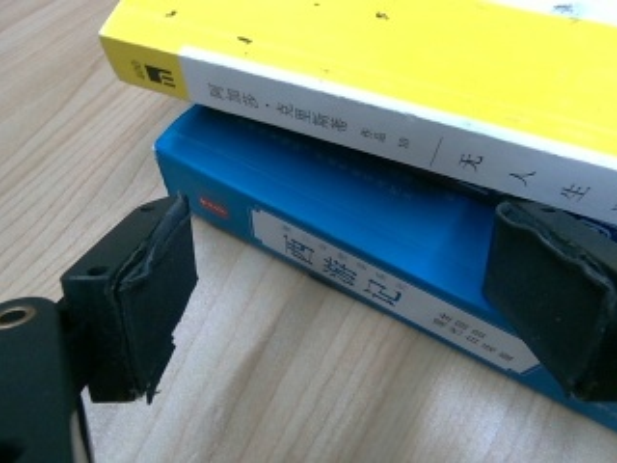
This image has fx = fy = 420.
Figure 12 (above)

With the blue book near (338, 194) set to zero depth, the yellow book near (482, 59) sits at -33 millimeters.
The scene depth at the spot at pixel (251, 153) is 122 millimeters.
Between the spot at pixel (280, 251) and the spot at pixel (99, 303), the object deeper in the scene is the spot at pixel (280, 251).
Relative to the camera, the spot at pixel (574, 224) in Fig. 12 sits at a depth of 77 millimeters.
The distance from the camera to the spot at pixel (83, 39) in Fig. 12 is 198 millimeters.
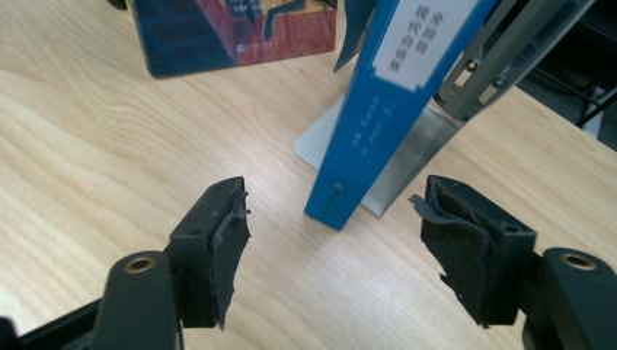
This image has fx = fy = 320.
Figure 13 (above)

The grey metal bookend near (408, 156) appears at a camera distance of 255 millimeters.
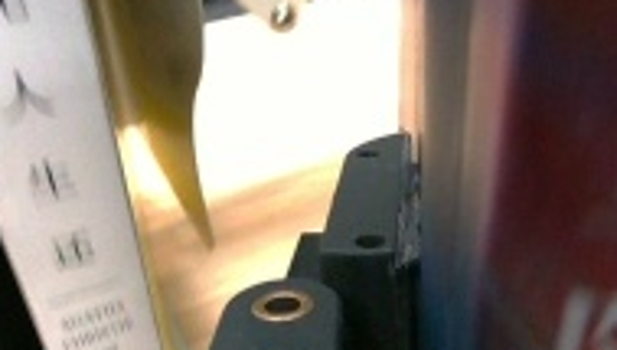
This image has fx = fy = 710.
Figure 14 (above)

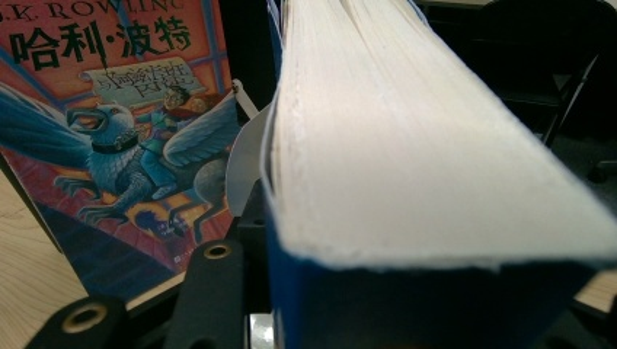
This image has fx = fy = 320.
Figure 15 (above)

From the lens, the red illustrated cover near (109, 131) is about 240 millimeters away.
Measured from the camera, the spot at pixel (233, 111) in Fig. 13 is 243 millimeters away.
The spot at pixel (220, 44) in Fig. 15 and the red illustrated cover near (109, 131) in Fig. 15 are 113 millimeters apart.
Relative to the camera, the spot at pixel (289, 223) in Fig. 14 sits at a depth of 253 millimeters.
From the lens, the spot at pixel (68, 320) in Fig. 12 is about 67 millimeters away.
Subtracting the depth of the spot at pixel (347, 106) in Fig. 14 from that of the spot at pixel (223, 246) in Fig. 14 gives -69 millimeters.
